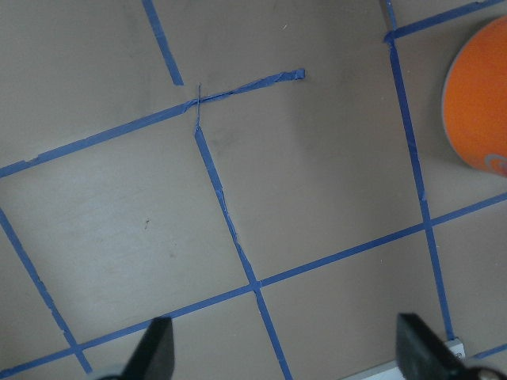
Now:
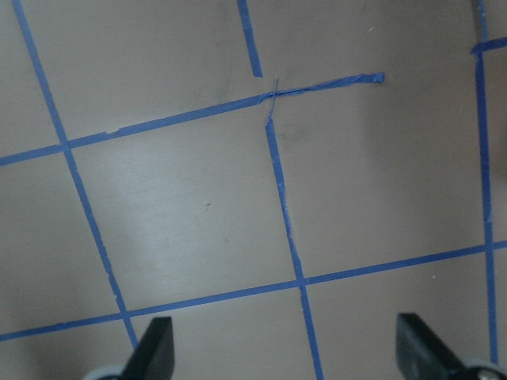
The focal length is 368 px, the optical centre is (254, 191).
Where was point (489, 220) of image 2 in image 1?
[424, 199]
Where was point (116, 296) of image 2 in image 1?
[63, 331]
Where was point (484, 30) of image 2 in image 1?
[392, 18]
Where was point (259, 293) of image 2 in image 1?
[213, 303]
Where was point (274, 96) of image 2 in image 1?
[198, 103]
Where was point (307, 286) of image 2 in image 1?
[262, 289]
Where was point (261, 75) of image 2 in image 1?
[181, 83]
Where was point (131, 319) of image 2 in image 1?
[84, 352]
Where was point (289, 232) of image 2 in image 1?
[235, 238]
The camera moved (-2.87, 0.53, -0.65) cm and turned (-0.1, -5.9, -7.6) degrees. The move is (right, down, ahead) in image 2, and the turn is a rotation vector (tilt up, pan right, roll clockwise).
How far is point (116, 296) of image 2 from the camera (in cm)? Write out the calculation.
Same point in image 1: (63, 331)
Lens distortion: small
Without the rotation = (63, 331) rotated by (0.1, 5.9, 7.6) degrees = (93, 301)
Disparity in x = 93 − 116 = -23 px
Pixels from centre = 93 − 254 = -161 px
Depth = (focal length × move right − pixels from centre × move ahead) ÷ disparity = (368 × (-2.87) − (-161) × (-0.65)) ÷ (-23) = (-1056.16 − 104.65) ÷ (-23) = -1160.81 ÷ (-23) = 50.5 cm
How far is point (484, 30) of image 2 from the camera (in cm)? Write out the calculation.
Same point in image 1: (392, 18)
Lens distortion: small
Without the rotation = (392, 18) rotated by (0.1, 5.9, 7.6) degrees = (460, 32)
Disparity in x = 460 − 484 = -24 px
Pixels from centre = 460 − 254 = 206 px
Depth = (focal length × move right − pixels from centre × move ahead) ÷ disparity = (368 × (-2.87) − 206 × (-0.65)) ÷ (-24) = (-1056.16 − (-133.9)) ÷ (-24) = -922.26 ÷ (-24) = 38.4 cm
